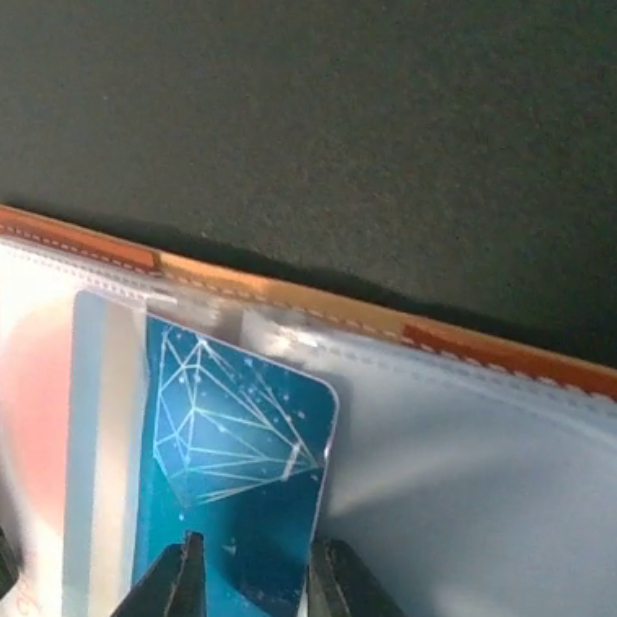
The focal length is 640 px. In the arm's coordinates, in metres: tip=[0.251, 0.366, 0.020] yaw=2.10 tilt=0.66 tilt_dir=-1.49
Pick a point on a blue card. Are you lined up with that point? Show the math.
Blue card: pixel (238, 515)
Going straight down, the gripper lands at: (260, 573)
Error right in the picture ≈ -0.004 m
Error up in the picture ≈ 0.008 m
Picture right, in the arm's axes = (cos(yaw), sin(yaw)) = (cos(2.10), sin(2.10)) = (-0.505, 0.863)
Picture up, in the arm's axes = (-sin(yaw), cos(yaw)) = (-0.863, -0.505)
Move = error right × picture right + error up × picture up = -0.004 × (-0.505, 0.863) + 0.008 × (-0.863, -0.505) = (-0.005, -0.007) m
Target = tip + move = (0.251, 0.366) + (-0.005, -0.007) = (0.246, 0.359) m
Length of the move = √((-0.005)² + (-0.007)²) = 0.009 m
Lined up (within 0.02 m)? 0.009 < 0.02, so yes
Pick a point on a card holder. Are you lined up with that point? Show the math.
Card holder: pixel (507, 498)
Going straight down, the gripper lands at: (260, 573)
Error right in the picture ≈ 0.034 m
Error up in the picture ≈ 0.019 m
Picture right, in the arm's axes = (cos(yaw), sin(yaw)) = (cos(2.10), sin(2.10)) = (-0.505, 0.863)
Picture up, in the arm's axes = (-sin(yaw), cos(yaw)) = (-0.863, -0.505)
Move = error right × picture right + error up × picture up = 0.034 × (-0.505, 0.863) + 0.019 × (-0.863, -0.505) = (-0.034, 0.020) m
Target = tip + move = (0.251, 0.366) + (-0.034, 0.020) = (0.217, 0.386) m
Length of the move = √((-0.034)² + 0.020²) = 0.039 m
Lined up (within 0.02 m)? 0.039 ≥ 0.02, so no
